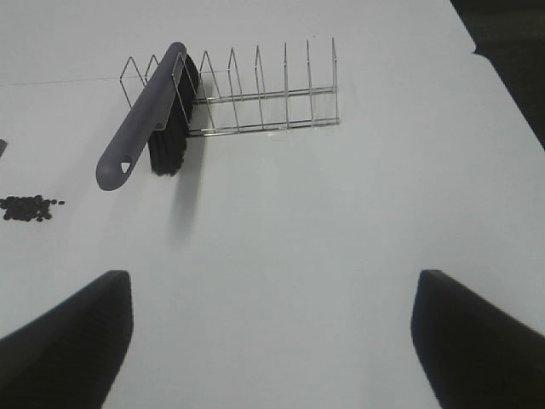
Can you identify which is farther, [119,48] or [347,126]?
[119,48]

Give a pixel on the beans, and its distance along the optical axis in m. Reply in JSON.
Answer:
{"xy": [31, 208], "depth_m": 0.578}

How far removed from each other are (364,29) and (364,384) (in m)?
0.625

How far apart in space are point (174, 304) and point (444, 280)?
15.65 inches

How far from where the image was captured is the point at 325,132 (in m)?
0.620

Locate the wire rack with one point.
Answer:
[272,94]

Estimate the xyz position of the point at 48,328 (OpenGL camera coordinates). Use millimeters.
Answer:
(-44, -27, -85)

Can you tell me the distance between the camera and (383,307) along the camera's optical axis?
0.438 meters

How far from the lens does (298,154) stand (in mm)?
596

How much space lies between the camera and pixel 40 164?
2.076ft

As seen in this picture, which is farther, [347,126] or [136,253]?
[347,126]

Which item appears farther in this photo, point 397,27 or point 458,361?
point 397,27

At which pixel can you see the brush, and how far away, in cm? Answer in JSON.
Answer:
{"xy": [144, 129], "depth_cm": 48.0}

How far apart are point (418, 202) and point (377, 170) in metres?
0.069

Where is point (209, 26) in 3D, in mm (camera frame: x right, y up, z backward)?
(-126, 323, -849)

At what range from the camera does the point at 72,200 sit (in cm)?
57.9

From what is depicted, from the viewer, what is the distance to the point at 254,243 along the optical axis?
505 millimetres

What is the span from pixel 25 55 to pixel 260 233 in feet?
2.125

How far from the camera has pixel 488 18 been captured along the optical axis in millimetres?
2043

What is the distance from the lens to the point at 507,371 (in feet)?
0.257
